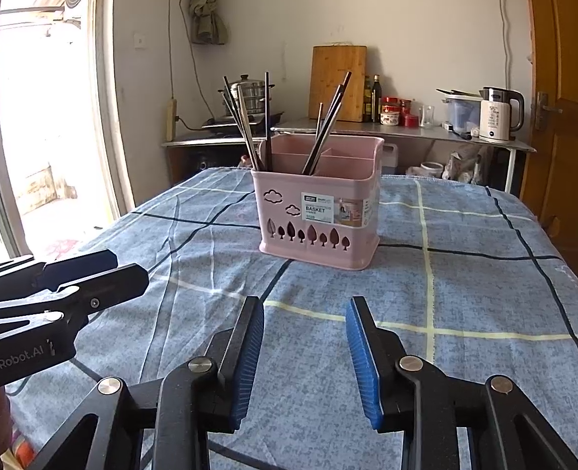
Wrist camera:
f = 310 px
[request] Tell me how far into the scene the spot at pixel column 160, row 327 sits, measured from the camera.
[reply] 0.277 m
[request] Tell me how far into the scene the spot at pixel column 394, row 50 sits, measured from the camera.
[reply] 1.376 m
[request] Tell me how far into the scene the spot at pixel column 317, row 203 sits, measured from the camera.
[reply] 0.340 m
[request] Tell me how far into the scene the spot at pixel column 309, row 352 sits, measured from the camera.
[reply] 0.245 m
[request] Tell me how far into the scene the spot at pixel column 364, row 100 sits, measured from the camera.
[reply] 1.515 m
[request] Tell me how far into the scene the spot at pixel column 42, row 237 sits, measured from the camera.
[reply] 2.171 m
